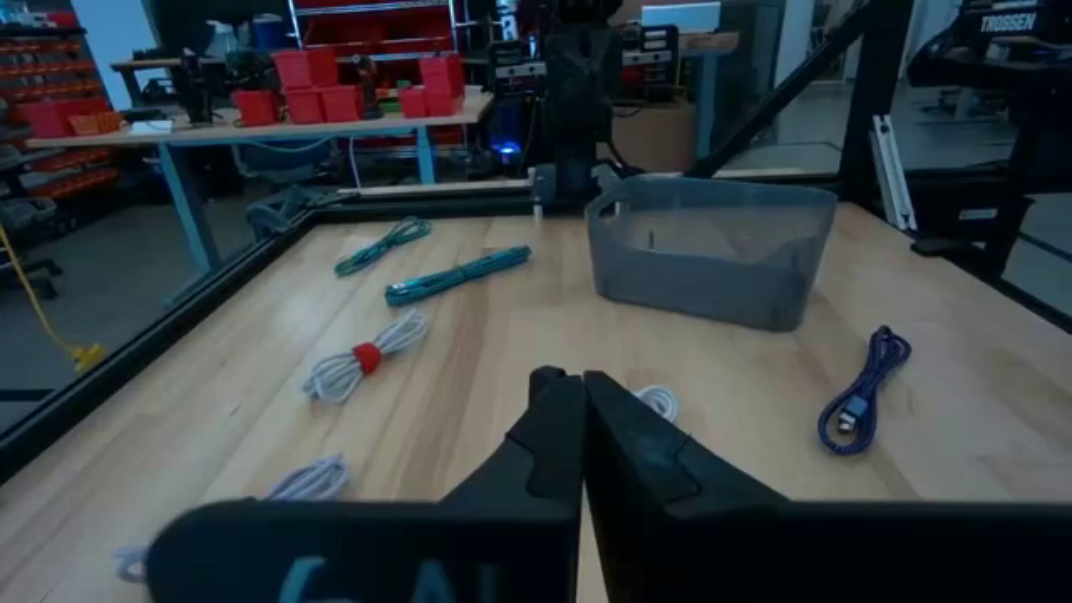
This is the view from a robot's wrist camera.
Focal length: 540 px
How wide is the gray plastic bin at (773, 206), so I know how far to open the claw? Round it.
18 centimetres
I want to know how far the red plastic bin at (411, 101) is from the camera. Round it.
210 centimetres
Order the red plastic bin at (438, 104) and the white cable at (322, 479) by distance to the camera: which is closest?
the white cable
